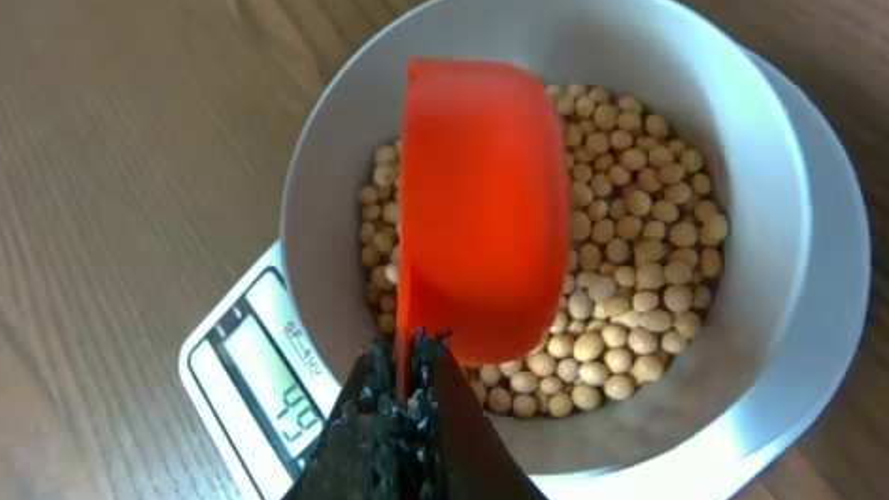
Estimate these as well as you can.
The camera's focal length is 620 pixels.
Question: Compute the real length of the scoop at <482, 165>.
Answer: 56 mm

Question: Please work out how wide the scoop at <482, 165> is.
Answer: 29 mm

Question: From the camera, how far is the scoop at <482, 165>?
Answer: 104 mm

